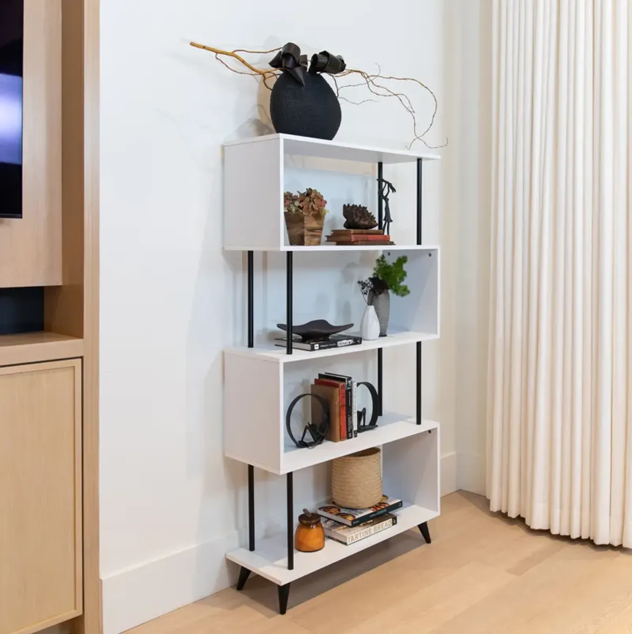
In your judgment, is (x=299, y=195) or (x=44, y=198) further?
(x=299, y=195)

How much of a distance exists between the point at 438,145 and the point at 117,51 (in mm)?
1547

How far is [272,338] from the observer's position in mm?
2453

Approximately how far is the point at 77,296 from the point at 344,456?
1103mm

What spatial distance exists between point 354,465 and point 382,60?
5.07 ft

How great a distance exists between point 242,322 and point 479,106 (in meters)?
1.53

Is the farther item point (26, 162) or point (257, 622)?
point (257, 622)

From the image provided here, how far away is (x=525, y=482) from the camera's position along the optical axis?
2.86m

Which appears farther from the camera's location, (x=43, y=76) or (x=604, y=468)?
(x=604, y=468)

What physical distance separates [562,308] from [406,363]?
67cm

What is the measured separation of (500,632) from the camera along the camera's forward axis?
6.77ft

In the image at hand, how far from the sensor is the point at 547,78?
2719 millimetres

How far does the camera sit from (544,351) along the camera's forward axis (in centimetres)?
274

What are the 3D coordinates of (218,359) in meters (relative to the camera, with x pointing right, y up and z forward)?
(-0.31, -0.13, 2.31)

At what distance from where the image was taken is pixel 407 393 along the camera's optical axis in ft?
10.00

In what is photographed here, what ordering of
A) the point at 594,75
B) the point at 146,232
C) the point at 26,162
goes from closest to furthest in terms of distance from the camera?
the point at 26,162 → the point at 146,232 → the point at 594,75

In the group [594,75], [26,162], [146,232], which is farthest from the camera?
[594,75]

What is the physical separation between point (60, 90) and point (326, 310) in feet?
3.95

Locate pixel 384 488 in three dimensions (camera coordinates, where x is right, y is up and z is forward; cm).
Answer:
(27, -67, 285)

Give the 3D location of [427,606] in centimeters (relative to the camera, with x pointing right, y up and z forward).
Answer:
(34, -88, 222)

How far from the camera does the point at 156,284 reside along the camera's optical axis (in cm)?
213

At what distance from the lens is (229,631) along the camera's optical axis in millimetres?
2078

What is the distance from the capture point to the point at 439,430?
9.30 feet
